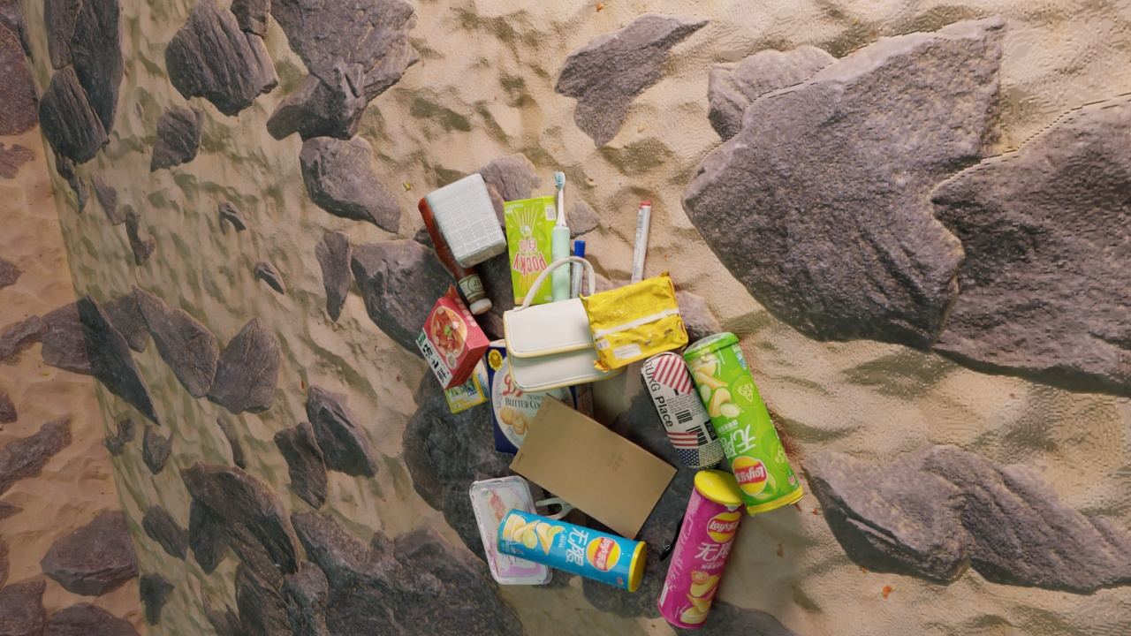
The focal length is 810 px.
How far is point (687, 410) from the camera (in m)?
1.017
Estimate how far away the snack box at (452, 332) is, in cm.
129.0
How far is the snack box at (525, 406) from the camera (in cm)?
123.5
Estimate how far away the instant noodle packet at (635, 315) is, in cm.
106.1
